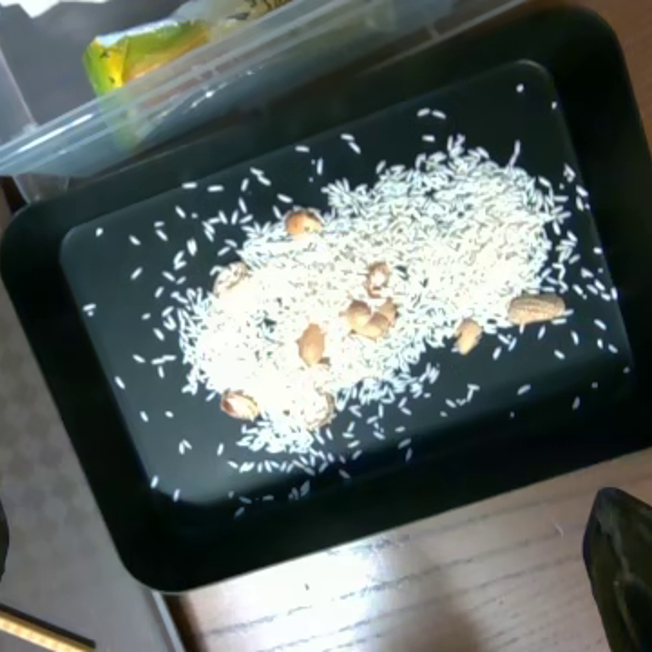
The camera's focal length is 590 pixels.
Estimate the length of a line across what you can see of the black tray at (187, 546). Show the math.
Real span ≈ 20.0 cm
Edges: (291, 99), (422, 517)
Apparent span = sqrt((422 - 291)^2 + (517 - 99)^2) = 438 px
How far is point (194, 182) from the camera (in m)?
0.283
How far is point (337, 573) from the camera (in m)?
0.312
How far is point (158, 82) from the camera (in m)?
0.182
